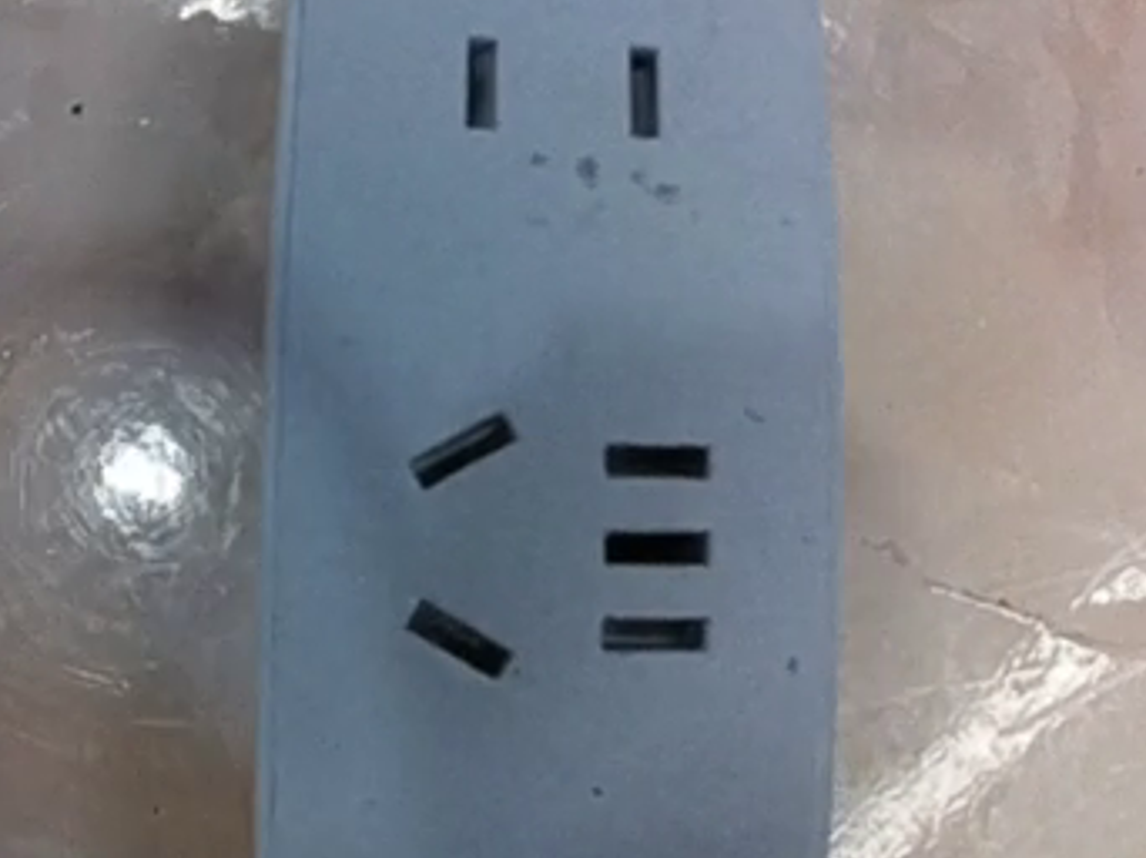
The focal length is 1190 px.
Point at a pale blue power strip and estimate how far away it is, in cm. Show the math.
Position in the image: (547, 283)
Opposite edges: (269, 415), (842, 415)
Size in pixels = 842 - 269 = 573 px
Real size ≈ 4.3 cm
Distance from the camera = focal length · real size / size in pixels = 1190 · 4.3 / 573 = 8.9 cm
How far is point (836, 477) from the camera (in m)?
0.086
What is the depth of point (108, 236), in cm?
11.4
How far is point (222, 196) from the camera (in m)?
0.115
